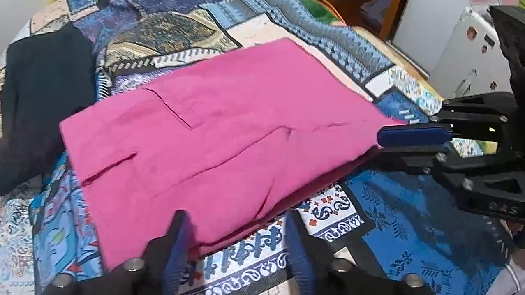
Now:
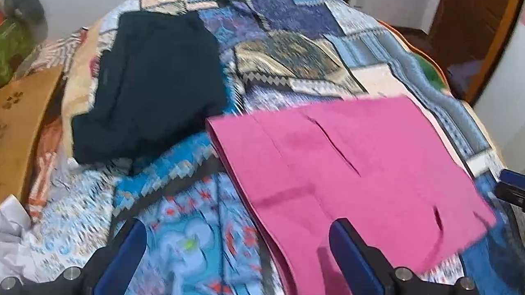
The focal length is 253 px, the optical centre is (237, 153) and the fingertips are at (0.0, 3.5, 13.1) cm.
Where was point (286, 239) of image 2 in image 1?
[103, 210]
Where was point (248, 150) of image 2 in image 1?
[80, 138]
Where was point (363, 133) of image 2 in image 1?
[211, 87]
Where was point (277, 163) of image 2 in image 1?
[104, 142]
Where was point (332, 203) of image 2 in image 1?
[152, 162]
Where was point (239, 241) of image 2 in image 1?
[83, 223]
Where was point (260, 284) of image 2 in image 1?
[97, 256]
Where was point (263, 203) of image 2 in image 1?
[87, 182]
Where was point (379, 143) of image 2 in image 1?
[231, 91]
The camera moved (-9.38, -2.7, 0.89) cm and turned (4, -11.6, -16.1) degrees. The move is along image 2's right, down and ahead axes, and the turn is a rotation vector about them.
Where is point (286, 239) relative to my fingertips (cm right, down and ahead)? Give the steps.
Same point in image 1: (103, 210)
Lens distortion: too large to triangulate
Depth: about 14.7 cm
Right of the camera: about 3.0 cm
Down from the camera: about 5.3 cm
Offset = (right, down, depth) - fingertips = (3.0, 5.3, 14.7) - (0.0, 3.5, 13.1) = (3.0, 1.8, 1.6) cm
Between the fingers? no
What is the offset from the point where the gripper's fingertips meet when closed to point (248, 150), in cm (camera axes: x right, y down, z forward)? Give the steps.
Same point in image 1: (80, 138)
Lens distortion: too large to triangulate
Depth: about 20.7 cm
Right of the camera = (x - centre x) * depth / focal length = (248 - 237) * 20.7 / 253 = 0.9 cm
Down from the camera = (y - centre y) * depth / focal length = (150 - 153) * 20.7 / 253 = -0.2 cm
Offset = (right, down, depth) - fingertips = (0.9, -0.2, 20.7) - (0.0, 3.5, 13.1) = (0.9, -3.7, 7.6) cm
Between the fingers? no
